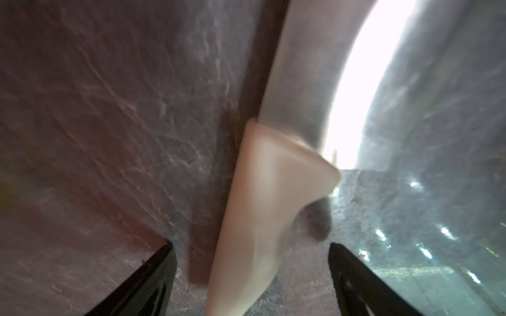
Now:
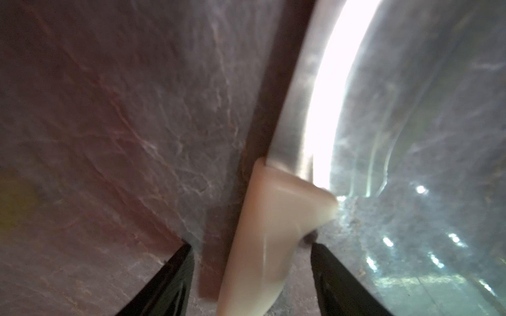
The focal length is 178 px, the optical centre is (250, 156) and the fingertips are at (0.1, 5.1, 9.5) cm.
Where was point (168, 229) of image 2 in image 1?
[154, 207]
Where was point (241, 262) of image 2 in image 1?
[233, 240]
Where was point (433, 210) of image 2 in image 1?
[437, 188]
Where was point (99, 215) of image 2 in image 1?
[76, 191]
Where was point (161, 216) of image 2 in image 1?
[146, 192]
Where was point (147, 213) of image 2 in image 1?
[131, 189]
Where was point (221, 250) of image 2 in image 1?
[212, 232]
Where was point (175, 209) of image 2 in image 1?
[161, 184]
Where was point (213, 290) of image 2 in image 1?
[206, 275]
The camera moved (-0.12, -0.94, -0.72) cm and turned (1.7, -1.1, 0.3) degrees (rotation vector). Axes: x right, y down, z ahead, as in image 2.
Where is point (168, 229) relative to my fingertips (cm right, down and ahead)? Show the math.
Match in image 1: (154, 207)
Lens distortion: small, but non-square pixels can throw off triangulation
Depth by eye ≈ 8.9 cm
Right of the camera ≈ -4.1 cm
Down from the camera ≈ 3.4 cm
Offset = (right, down, depth) − fingertips = (-4.1, 3.4, 8.9) − (0.1, 5.1, 9.5) = (-4.2, -1.7, -0.6) cm
Between the fingers? maybe
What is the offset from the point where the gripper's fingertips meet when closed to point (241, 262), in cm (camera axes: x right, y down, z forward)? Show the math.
Match in image 1: (233, 240)
Lens distortion: small, but non-square pixels can throw off triangulation
Depth by eye ≈ 7.2 cm
Right of the camera ≈ -0.3 cm
Down from the camera ≈ 4.0 cm
Offset = (right, down, depth) − fingertips = (-0.3, 4.0, 7.2) − (0.1, 5.1, 9.5) = (-0.4, -1.1, -2.3) cm
Between the fingers? no
